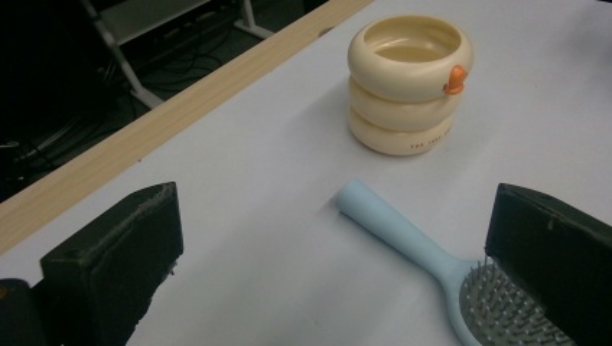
* **true distance the handle at [360, 203] to the brush at [495, 316]:** 0.115 metres
* **the handle at [360, 203] distance from lens:** 0.252 metres
* **estimated width of the handle at [360, 203]:** 0.022 metres
* **est. length of the handle at [360, 203]:** 0.100 metres
